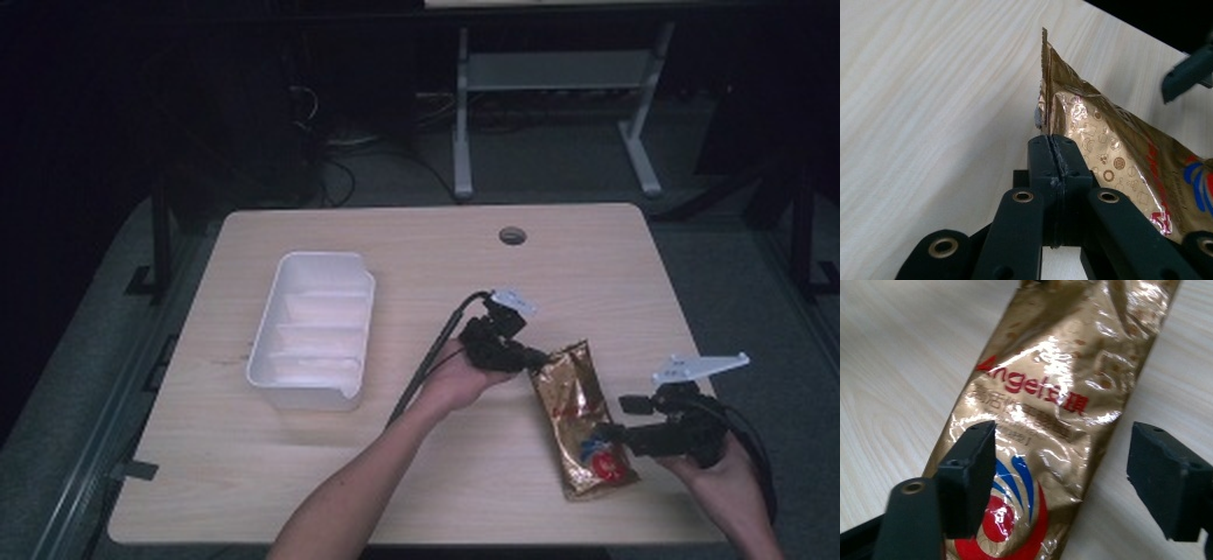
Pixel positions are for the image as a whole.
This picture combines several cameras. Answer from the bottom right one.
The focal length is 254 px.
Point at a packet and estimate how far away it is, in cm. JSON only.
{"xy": [1059, 368], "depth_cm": 13.5}
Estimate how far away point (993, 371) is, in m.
0.146
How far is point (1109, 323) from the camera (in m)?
0.132
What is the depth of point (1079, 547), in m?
0.129
